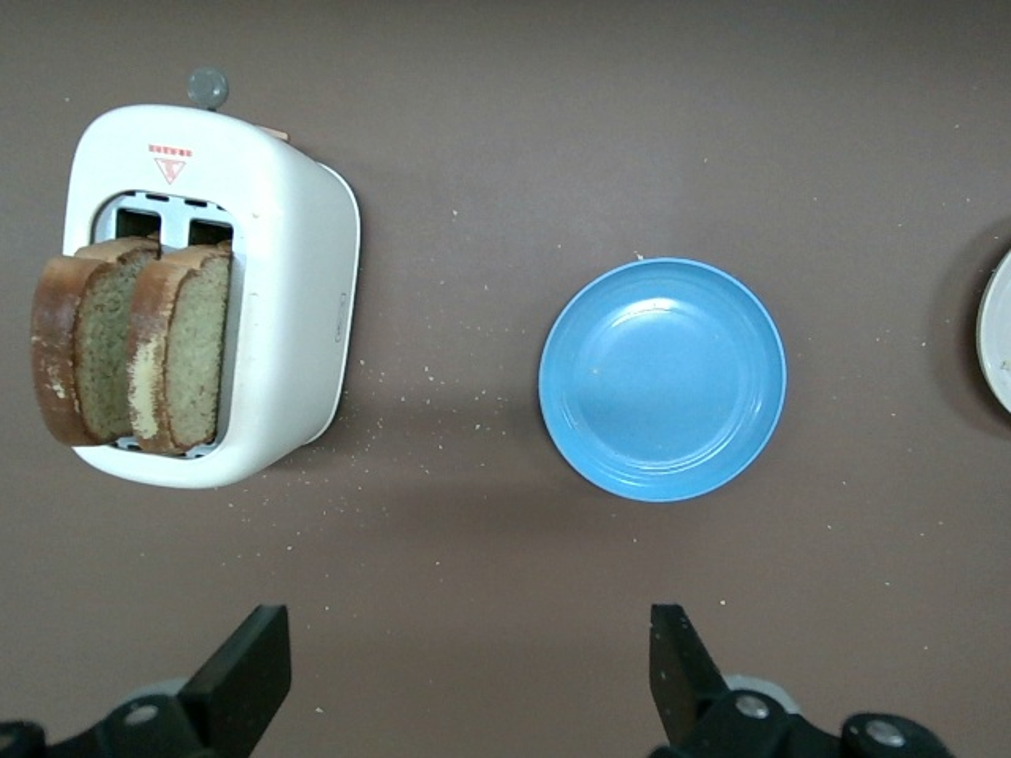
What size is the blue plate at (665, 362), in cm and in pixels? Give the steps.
Actual span ≈ 19.9 cm
Edges: (539, 380), (785, 380)
Span in pixels = 785 - 539 = 246 px
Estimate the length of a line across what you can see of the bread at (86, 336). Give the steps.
Actual span ≈ 10.3 cm
Edges: (69, 444), (101, 243)
Span in pixels = √((101 - 69)² + (444 - 243)²) = 204 px
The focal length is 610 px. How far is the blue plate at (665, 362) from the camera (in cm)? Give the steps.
Depth = focal length · actual span / span in pixels = 610 · 19.9 / 246 = 49.3 cm
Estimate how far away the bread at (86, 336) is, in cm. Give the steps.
Depth = focal length · actual span / span in pixels = 610 · 10.3 / 204 = 30.8 cm
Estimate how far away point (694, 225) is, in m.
0.500
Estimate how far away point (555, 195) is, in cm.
49.6
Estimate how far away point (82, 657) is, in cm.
55.3
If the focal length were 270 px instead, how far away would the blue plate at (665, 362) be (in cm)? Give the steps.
Depth = focal length · actual span / span in pixels = 270 · 19.9 / 246 = 21.8 cm
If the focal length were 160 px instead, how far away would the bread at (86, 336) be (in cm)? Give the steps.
Depth = focal length · actual span / span in pixels = 160 · 10.3 / 204 = 8.1 cm
